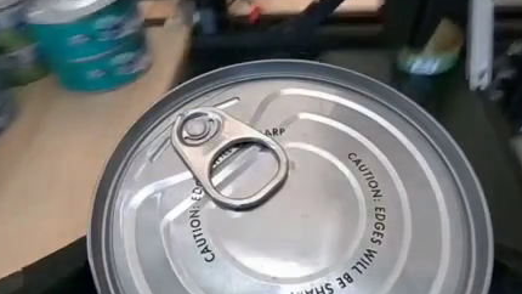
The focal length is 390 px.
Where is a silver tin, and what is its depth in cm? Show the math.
Location: (290, 226)
Edges: (91, 221), (489, 221)
Apparent size = 489 - 91 = 398 px
Real size ≈ 8.7 cm
Distance from the camera = focal length * real size / apparent size = 390 * 8.7 / 398 = 8.5 cm
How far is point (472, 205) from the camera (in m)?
0.08
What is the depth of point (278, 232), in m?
0.09
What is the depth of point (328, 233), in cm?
8.6
